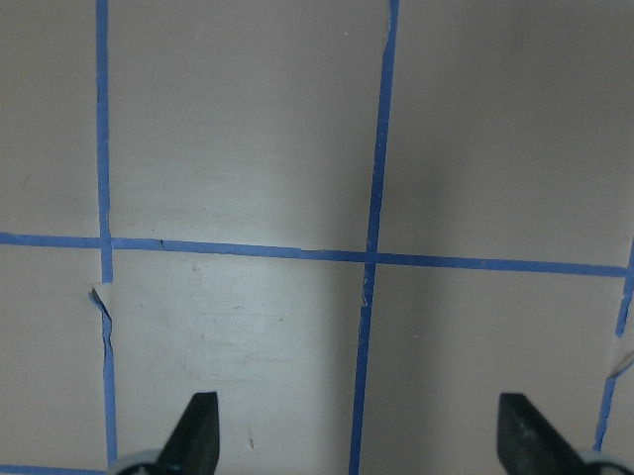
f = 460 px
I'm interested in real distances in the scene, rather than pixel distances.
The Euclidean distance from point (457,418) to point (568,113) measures 30 centimetres.
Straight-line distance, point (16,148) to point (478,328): 45 centimetres.
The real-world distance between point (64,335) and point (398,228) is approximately 33 centimetres.
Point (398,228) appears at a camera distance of 42 centimetres.
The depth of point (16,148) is 40 centimetres.
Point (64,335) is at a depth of 44 centimetres.
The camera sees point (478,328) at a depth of 43 centimetres.
